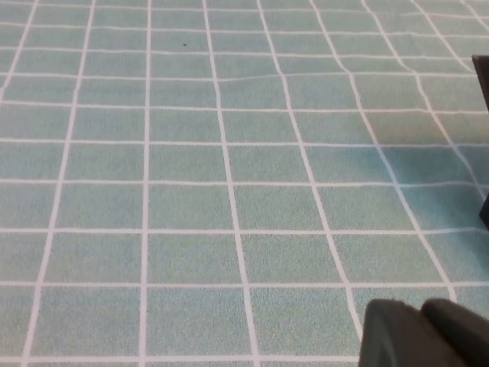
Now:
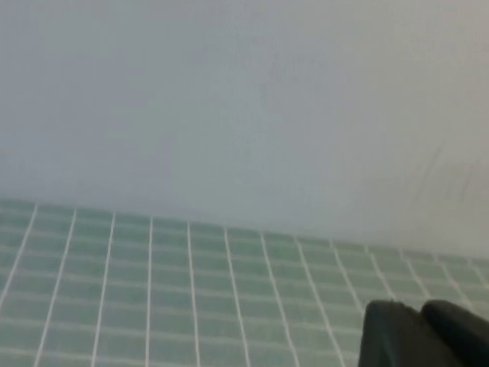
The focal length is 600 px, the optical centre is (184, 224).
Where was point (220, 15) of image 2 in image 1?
out of view
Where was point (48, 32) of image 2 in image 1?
out of view
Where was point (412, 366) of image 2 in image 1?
on the gripper
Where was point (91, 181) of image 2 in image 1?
out of view
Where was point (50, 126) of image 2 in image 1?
out of view
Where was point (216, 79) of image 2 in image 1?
out of view
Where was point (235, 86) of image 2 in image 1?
out of view
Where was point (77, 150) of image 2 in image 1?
out of view
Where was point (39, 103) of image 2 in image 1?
out of view
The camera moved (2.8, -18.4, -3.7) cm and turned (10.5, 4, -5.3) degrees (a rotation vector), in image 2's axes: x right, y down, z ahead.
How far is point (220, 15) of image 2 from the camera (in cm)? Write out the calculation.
Match in image 1: out of view, so can't triangulate
Estimated depth ~ 56.1 cm
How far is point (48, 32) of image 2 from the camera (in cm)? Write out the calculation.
Match in image 1: out of view, so can't triangulate
Estimated depth ~ 56.5 cm
